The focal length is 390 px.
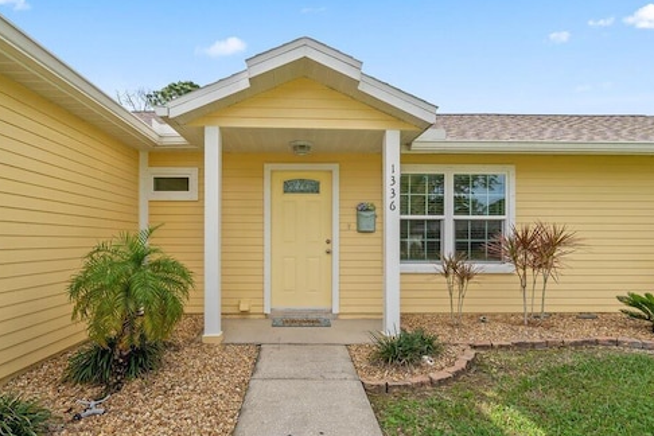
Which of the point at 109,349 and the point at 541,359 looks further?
the point at 541,359

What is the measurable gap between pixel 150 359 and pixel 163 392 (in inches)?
19.8

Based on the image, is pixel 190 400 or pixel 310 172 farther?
pixel 310 172

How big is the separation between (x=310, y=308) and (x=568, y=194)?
4423mm

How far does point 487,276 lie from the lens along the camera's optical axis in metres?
6.21

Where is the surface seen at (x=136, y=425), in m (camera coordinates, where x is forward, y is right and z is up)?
(2.56, -1.34, -1.46)

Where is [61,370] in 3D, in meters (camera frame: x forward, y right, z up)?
(3.50, -2.56, -1.47)

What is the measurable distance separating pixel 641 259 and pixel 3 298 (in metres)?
8.37

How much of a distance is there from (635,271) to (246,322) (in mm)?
6104

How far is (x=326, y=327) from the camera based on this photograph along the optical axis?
526cm

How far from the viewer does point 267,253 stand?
19.3ft

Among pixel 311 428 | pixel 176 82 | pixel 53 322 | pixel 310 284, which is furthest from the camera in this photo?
pixel 176 82

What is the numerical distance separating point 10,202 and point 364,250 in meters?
4.37

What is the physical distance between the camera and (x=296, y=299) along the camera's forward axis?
19.3ft

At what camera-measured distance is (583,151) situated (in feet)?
19.4

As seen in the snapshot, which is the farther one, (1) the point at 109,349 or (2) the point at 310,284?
(2) the point at 310,284

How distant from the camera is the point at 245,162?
5942mm

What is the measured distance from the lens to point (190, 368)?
3.64 m

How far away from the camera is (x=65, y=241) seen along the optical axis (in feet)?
13.4

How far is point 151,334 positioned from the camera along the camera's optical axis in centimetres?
312

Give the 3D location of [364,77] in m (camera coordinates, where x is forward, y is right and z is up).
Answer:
(4.37, 0.39, 1.53)

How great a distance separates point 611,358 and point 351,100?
4001 mm

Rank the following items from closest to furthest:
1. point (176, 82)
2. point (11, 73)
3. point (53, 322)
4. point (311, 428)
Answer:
point (311, 428) < point (11, 73) < point (53, 322) < point (176, 82)
